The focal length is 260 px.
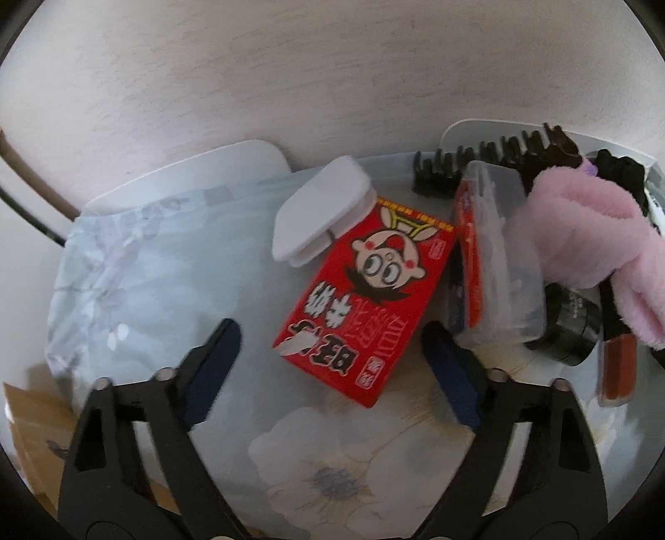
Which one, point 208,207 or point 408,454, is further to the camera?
point 208,207

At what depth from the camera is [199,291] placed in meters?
0.132

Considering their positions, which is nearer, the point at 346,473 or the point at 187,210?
the point at 346,473

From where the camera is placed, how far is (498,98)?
10.2 centimetres

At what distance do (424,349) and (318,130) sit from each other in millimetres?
133

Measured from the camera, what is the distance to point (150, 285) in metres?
0.145

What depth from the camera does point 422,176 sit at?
0.413 feet

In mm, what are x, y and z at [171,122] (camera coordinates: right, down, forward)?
(-107, -97, 128)

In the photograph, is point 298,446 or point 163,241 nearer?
point 298,446

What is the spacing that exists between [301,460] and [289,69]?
0.186 meters

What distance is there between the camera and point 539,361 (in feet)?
0.261

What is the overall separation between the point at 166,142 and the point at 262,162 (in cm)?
7.9

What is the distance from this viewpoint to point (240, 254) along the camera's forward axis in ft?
0.448

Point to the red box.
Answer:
[365,299]

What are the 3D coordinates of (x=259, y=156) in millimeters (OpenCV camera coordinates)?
(-46, -71, 152)

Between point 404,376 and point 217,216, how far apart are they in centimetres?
14.3

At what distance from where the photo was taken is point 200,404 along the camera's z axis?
68mm

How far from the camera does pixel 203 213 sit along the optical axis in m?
0.160
